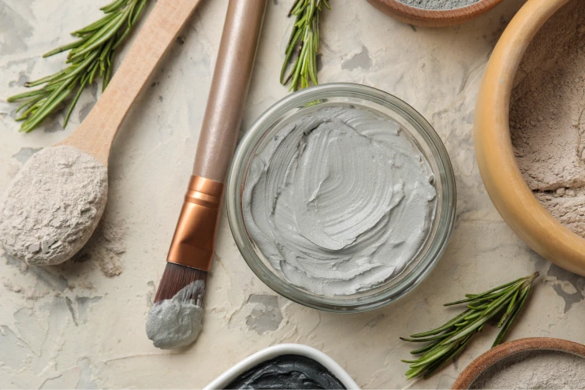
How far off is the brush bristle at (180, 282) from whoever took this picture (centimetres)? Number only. 26.5
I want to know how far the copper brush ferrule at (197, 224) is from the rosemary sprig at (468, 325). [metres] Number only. 0.097
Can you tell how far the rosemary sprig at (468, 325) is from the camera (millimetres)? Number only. 267
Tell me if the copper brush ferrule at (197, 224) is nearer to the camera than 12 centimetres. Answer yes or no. no
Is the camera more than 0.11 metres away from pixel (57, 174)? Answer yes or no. yes
